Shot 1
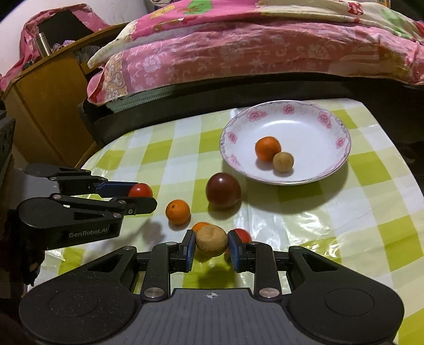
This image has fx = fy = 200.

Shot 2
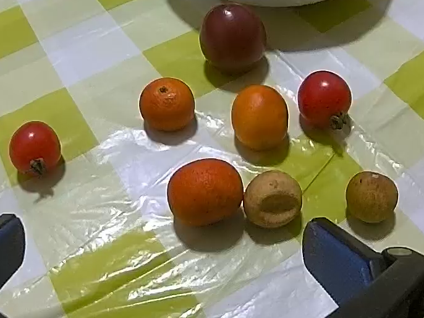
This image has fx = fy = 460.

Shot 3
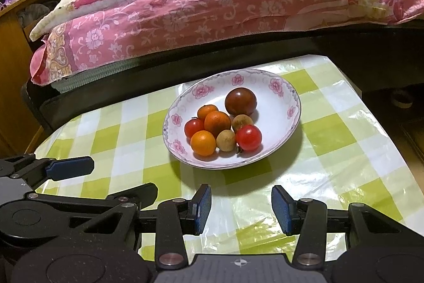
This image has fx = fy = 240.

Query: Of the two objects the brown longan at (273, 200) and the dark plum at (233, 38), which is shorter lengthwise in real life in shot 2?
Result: The brown longan.
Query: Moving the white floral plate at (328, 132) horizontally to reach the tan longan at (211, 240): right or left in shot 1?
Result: Left.
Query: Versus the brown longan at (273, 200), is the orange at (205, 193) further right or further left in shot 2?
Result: Left.
